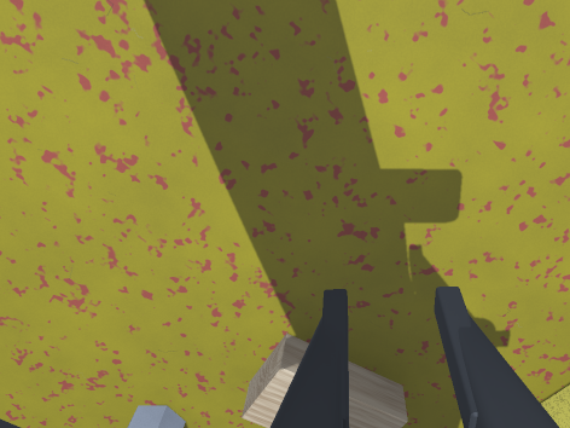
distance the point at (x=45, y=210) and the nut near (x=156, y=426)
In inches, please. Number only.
5.8
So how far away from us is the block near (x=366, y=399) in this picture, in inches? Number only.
9.8
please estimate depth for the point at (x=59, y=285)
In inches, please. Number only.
10.3
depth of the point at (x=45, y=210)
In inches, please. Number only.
9.4
